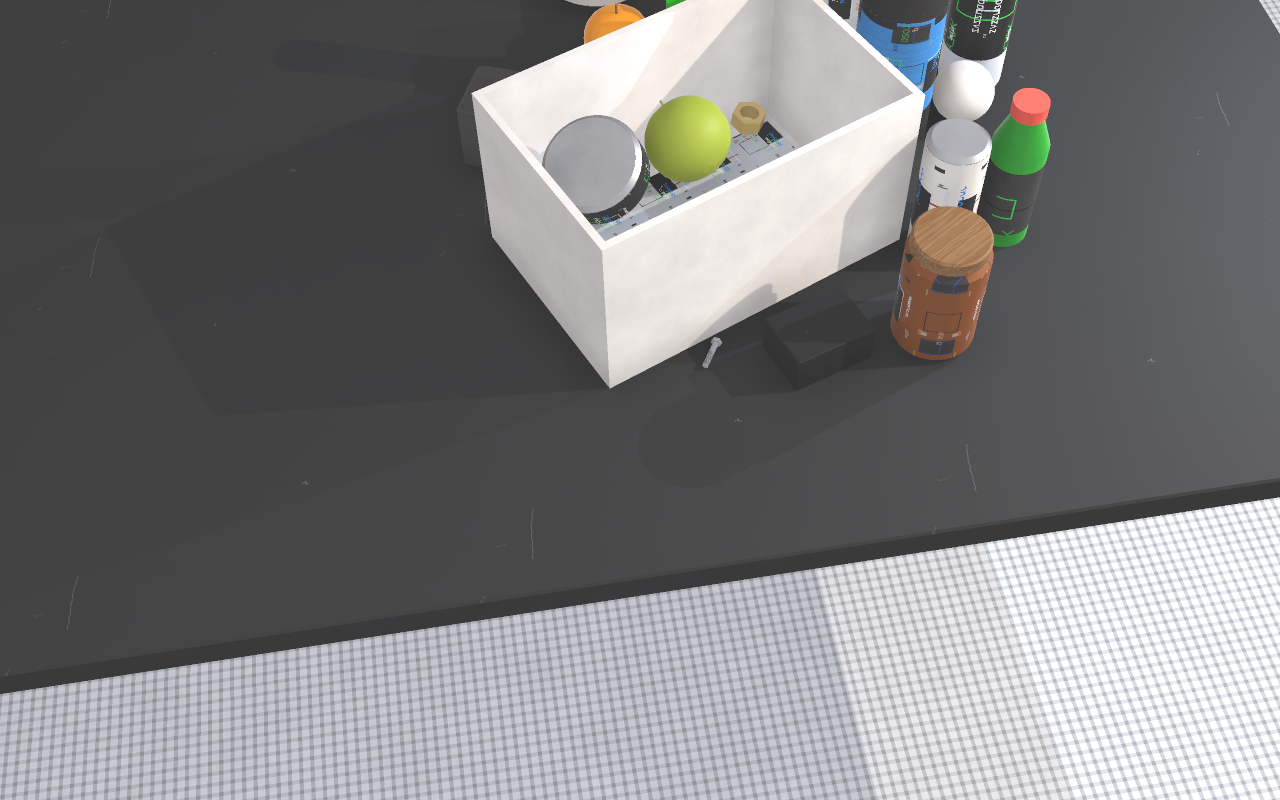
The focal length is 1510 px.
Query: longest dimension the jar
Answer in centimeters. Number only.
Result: 13
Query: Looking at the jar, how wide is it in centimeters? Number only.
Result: 7
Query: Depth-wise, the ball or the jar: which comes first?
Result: jar
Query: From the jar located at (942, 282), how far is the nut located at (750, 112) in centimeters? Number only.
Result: 25
